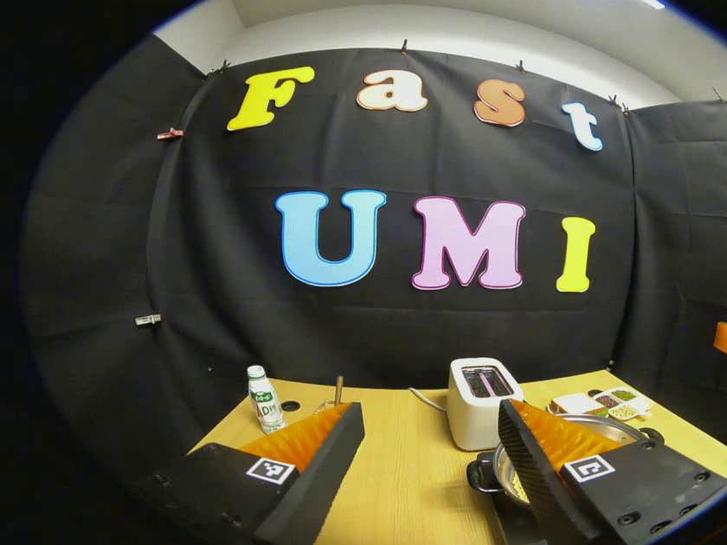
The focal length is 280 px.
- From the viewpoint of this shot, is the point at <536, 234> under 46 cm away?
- No
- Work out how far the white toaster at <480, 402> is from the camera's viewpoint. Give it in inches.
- 16.0 in
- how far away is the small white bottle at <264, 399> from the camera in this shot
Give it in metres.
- 0.503 m
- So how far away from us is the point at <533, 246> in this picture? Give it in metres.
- 0.770 m
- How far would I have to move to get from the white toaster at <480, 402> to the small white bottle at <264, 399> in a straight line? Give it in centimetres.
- 43.1 cm
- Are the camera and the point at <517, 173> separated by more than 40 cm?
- Yes
